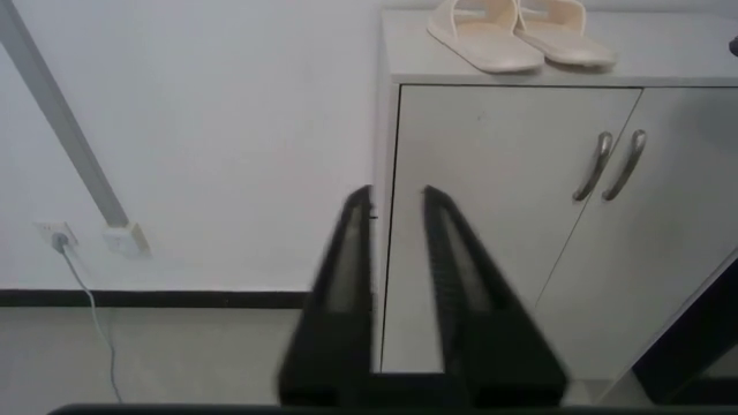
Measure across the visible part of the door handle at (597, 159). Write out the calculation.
Actual size ≈ 9.5 cm
Edge pixels: (580, 200), (609, 134)
Apparent size = √((609 − 580)² + (200 − 134)²) = 72 px
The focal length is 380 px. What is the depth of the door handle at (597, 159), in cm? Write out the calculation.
Distance from the camera = focal length × actual size / apparent size = 380 × 9.5 / 72 = 50.1 cm
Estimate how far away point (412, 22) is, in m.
0.573
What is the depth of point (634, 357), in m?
0.810
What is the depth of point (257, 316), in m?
1.101
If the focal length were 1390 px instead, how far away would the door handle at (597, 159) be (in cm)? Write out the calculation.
Distance from the camera = focal length × actual size / apparent size = 1390 × 9.5 / 72 = 183.4 cm
